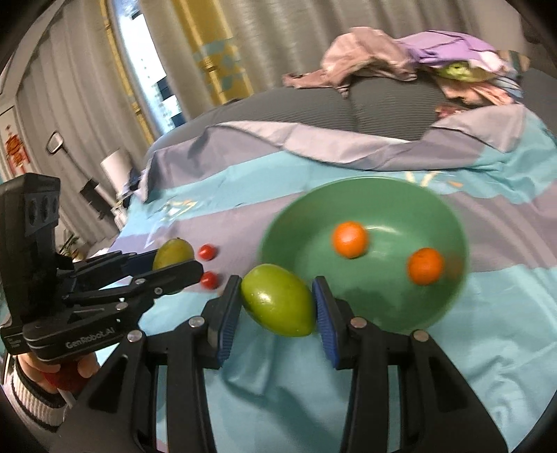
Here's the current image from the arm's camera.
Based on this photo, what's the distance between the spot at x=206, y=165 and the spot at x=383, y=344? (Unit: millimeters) I'd say 662 millimeters.
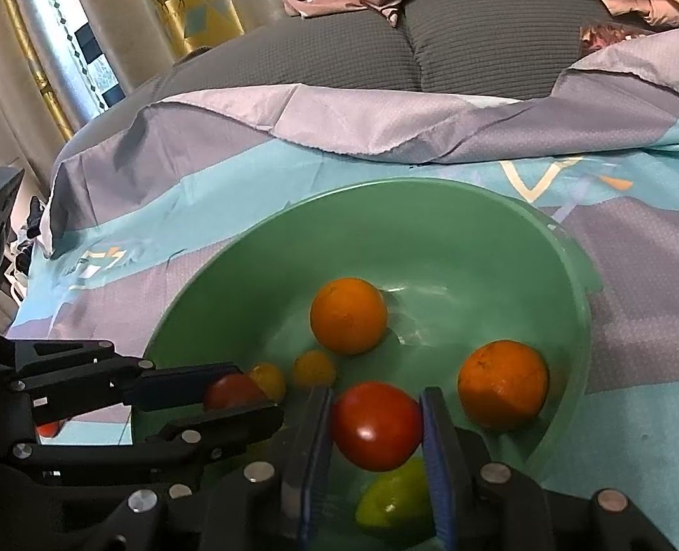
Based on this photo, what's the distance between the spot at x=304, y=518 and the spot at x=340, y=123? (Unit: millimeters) I'd say 439 millimeters.
